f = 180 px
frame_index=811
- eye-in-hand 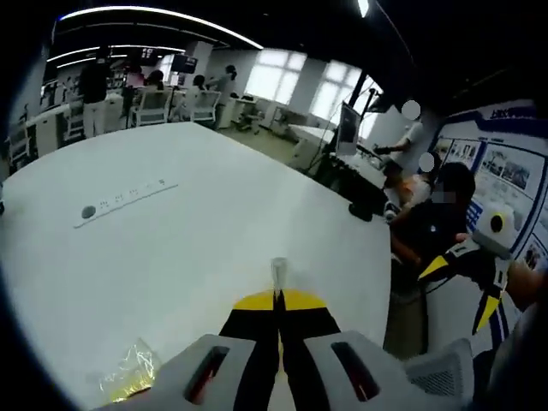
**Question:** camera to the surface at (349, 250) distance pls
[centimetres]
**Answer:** about 41.3 centimetres

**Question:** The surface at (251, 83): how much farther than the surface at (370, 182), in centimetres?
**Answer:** about 395.8 centimetres

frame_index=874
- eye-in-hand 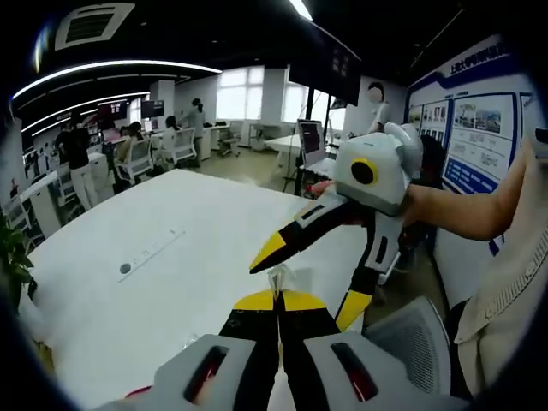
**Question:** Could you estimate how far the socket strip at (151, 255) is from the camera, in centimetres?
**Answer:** about 42.3 centimetres

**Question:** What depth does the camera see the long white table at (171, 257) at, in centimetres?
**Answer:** about 43.4 centimetres

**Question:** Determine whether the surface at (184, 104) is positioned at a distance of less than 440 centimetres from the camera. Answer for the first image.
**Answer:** yes

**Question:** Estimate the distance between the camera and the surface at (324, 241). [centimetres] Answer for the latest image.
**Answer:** about 56.5 centimetres

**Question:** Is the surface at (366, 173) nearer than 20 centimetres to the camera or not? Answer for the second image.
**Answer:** yes

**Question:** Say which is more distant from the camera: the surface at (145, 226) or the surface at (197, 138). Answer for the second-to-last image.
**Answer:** the surface at (197, 138)

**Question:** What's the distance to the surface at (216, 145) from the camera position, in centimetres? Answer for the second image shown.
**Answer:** about 449.7 centimetres

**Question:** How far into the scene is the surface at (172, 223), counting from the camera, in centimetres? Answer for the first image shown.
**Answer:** about 30.6 centimetres

